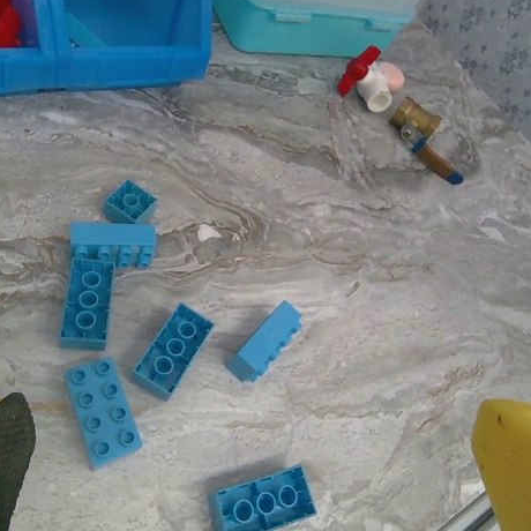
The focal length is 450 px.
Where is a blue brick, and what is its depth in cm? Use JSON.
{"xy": [161, 369], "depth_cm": 32.3}
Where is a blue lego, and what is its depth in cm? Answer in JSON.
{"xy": [276, 501], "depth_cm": 29.3}
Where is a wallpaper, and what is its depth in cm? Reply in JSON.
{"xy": [528, 35], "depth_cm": 73.5}
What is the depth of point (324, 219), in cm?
46.7
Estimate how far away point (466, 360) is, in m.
0.43
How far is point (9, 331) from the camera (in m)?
0.31
